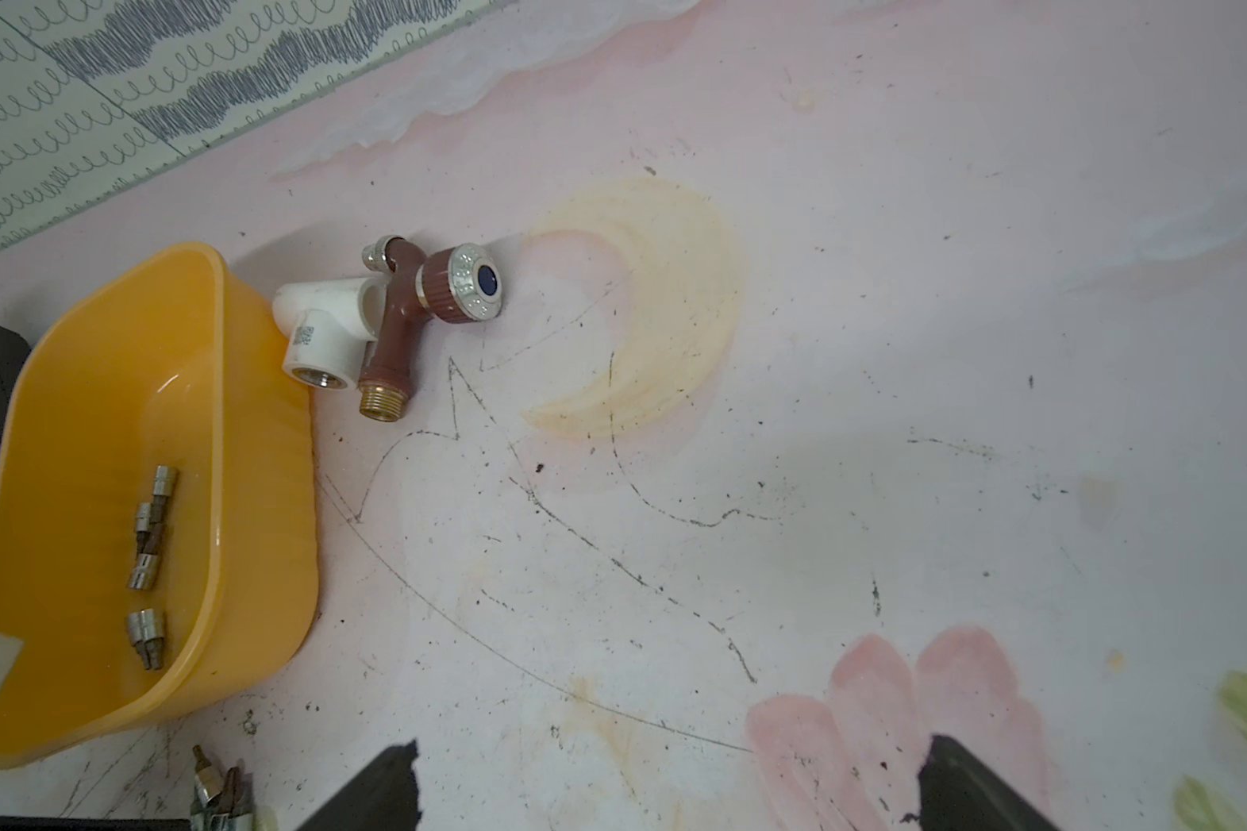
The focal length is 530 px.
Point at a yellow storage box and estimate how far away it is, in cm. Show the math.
Location: (263, 461)
Opposite edges: (136, 726), (176, 245)
Span in the image = √((176 - 136)² + (726 - 245)²) = 483 px
True span ≈ 24.5 cm
Depth = focal length · true span / span in the image = 530 · 24.5 / 483 = 26.9 cm
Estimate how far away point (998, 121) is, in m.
0.25
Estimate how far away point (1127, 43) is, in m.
0.25
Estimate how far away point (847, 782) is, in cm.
19.9
